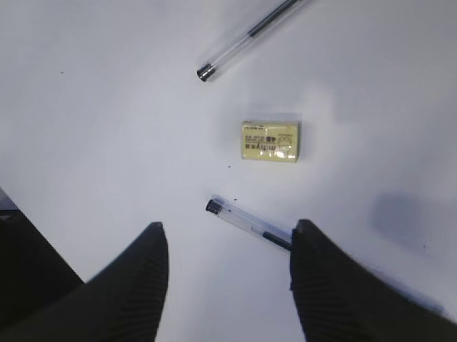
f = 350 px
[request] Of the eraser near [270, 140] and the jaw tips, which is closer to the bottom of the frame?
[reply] the jaw tips
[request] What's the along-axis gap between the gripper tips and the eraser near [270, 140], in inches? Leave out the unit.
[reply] 3.2
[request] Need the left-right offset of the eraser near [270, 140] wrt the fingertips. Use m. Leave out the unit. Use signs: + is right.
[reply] 0.026
